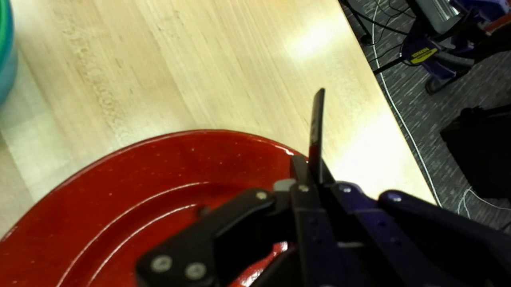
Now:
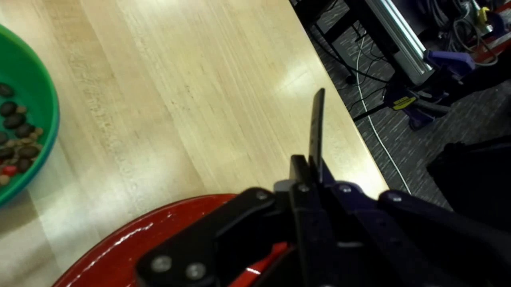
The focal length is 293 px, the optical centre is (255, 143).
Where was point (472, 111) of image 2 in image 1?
[494, 74]
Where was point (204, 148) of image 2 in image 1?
[195, 81]
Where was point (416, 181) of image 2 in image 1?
[428, 146]
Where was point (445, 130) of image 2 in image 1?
[463, 95]
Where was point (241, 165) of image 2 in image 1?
[237, 103]
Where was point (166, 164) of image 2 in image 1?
[152, 98]
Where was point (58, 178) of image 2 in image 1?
[29, 107]
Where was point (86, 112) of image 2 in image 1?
[58, 34]
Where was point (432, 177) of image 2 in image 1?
[445, 143]
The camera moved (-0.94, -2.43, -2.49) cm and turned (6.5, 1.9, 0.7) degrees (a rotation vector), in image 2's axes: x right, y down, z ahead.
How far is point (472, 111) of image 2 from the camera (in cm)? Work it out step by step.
Same point in image 1: (494, 74)
Lens distortion: small
With the camera's turn undone = (494, 74) rotated by (-6.5, -1.9, -0.7) degrees = (473, 107)
Disparity in y = 107 - 111 = -4 px, too small to triangulate
Depth by eye: about 216.7 cm
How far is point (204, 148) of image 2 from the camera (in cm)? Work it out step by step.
Same point in image 1: (195, 81)
Lens distortion: small
With the camera's turn undone = (195, 81) rotated by (-6.5, -1.9, -0.7) degrees = (185, 116)
Disparity in y = 116 - 148 = -32 px
Pixels from centre = 116 - 143 = -27 px
Depth = (focal length * move down - pixels from centre * move ahead) / disparity = (293 * (-2.43) - (-27) * (-2.49)) / (-32) = (-711.99 - 67.23) / (-32) = -779.22 / (-32) = 24.4 cm
